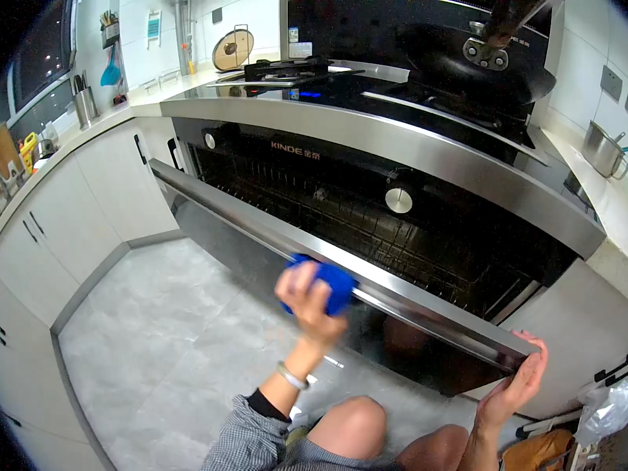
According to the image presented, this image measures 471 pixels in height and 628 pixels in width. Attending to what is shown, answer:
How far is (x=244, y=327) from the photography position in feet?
2.950

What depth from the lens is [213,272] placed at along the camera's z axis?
1042 millimetres

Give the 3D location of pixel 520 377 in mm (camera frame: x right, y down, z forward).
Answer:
(233, 162, 162)

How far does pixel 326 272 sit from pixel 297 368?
16.9 centimetres

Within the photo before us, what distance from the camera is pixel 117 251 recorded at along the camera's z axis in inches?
44.63

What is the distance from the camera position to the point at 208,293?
3.178ft

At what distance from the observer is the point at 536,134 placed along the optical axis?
0.386 m

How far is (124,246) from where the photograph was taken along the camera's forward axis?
3.722ft

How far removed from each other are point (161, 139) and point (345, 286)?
35.45 inches

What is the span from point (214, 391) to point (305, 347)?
2.204ft

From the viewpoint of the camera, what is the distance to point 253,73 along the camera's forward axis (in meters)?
0.483

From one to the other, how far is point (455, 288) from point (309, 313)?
39.6 centimetres

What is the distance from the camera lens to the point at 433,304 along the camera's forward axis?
0.235 meters

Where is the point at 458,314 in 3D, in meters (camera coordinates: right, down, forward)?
(0.160, 0.087, 0.223)

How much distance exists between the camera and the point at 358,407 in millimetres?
387

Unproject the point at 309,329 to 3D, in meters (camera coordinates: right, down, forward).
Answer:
(-0.008, 0.125, 0.307)
